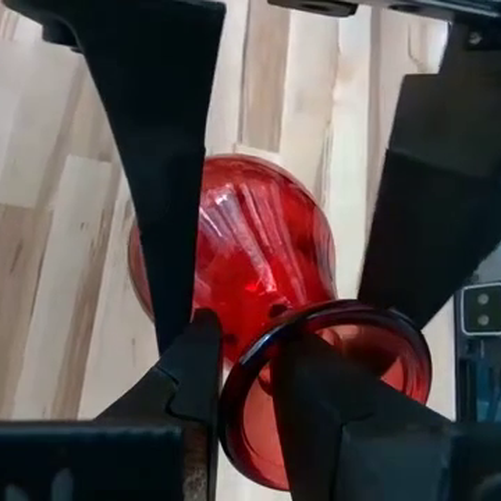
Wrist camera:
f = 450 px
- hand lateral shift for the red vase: right by 0.4 centimeters
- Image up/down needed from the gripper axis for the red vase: up
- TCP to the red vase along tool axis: 1.4 centimeters
